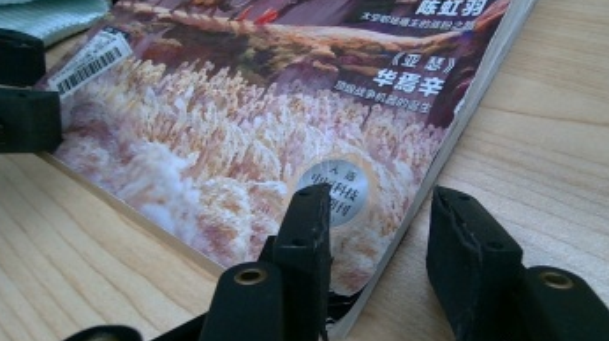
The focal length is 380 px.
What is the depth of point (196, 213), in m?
0.135
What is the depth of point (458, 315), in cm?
8.1
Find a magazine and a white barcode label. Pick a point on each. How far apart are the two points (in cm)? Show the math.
Magazine: pixel (242, 97), depth ≈ 14.9 cm
White barcode label: pixel (108, 50), depth ≈ 18.0 cm
Difference in the image plane ≈ 7.9 cm
Depth difference = 18.0 - 14.9 = 3.1 cm
Straight-line distance = √(difference in the image plane² + depth difference²) = √(7.9² + 3.1²) = 8.5 cm
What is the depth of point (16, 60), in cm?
17.4
